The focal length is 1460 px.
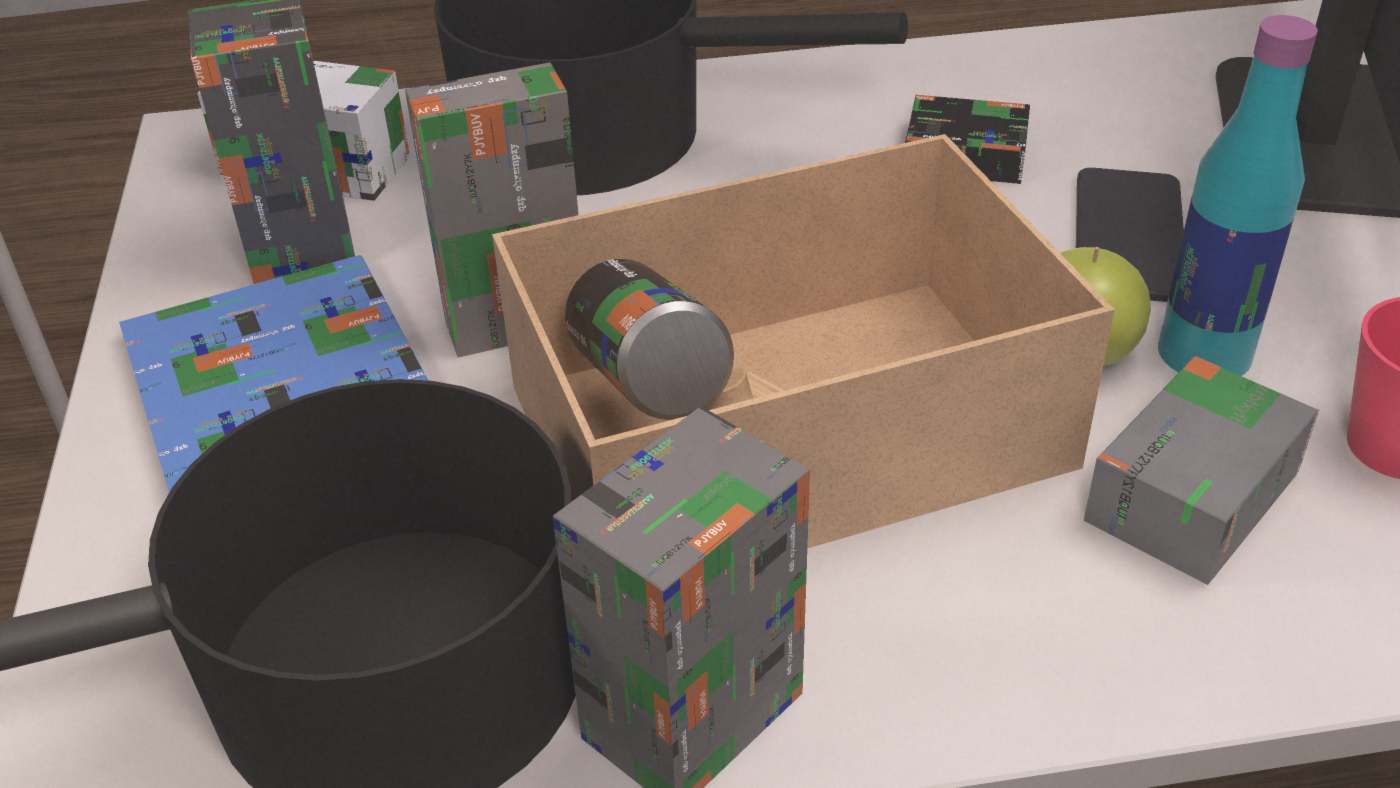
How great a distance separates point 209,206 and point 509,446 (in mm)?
472

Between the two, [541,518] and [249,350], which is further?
[249,350]

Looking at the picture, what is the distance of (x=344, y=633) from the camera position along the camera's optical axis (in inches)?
31.13

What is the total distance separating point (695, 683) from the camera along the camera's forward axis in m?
0.66

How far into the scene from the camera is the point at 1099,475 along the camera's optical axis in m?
0.82

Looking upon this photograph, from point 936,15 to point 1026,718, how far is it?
8.379 ft

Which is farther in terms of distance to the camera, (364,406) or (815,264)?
(815,264)

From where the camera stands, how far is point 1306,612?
0.79 m

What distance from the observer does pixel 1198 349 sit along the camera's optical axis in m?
0.92

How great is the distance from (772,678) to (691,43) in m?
0.54

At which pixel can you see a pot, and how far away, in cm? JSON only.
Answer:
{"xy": [357, 584], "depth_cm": 81.7}

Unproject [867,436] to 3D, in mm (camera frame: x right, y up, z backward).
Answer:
(91, -23, -794)

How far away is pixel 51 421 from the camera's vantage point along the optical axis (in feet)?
7.12

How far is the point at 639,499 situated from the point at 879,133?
619 mm

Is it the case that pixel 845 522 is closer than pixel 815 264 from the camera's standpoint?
Yes

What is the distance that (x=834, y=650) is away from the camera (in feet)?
2.56

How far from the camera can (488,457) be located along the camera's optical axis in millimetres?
794

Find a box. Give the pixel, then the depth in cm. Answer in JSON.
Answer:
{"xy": [976, 131], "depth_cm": 112.0}

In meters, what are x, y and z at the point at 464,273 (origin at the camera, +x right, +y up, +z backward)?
(-0.150, 0.077, -0.933)
